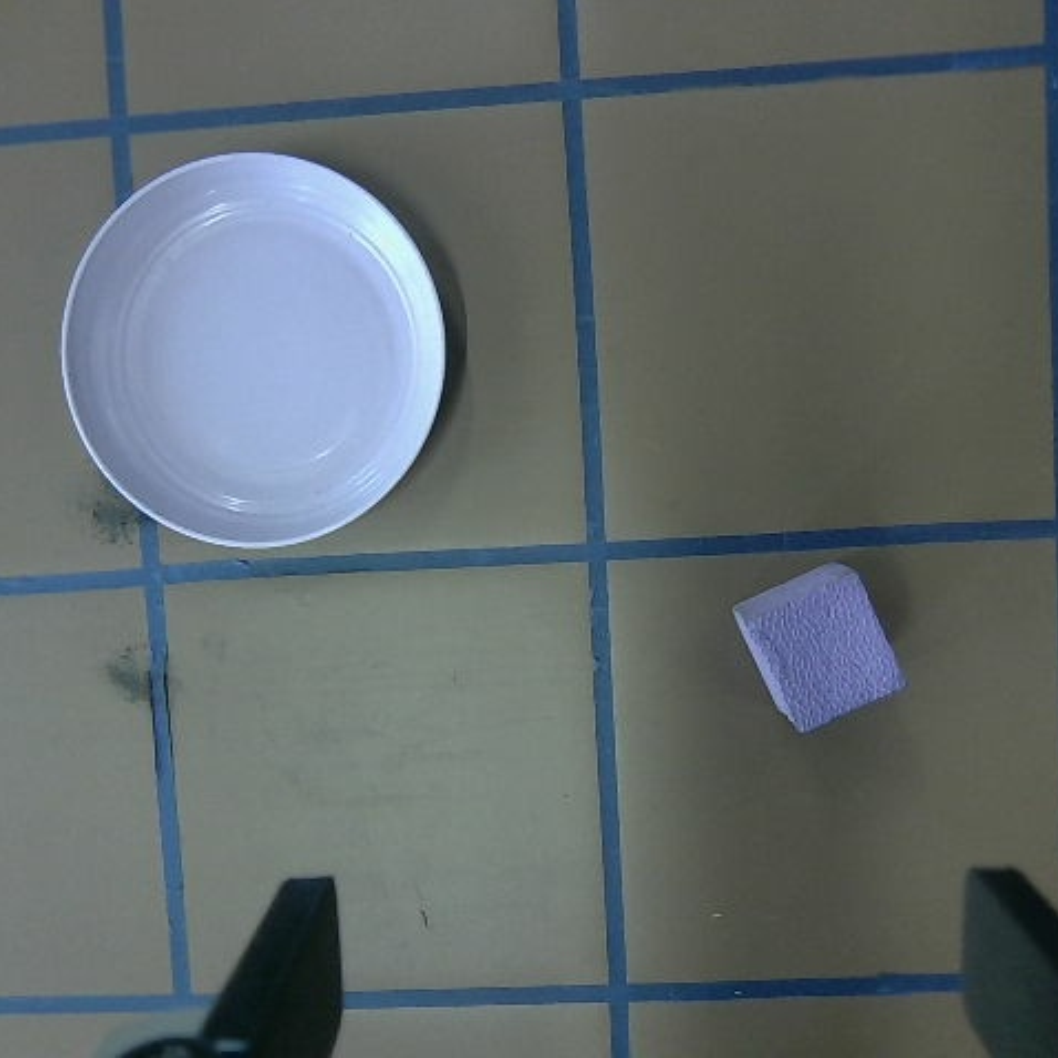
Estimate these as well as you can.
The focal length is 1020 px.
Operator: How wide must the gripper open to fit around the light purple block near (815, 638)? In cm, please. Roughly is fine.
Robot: 6cm
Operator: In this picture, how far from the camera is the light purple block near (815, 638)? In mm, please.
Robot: That's 474mm.
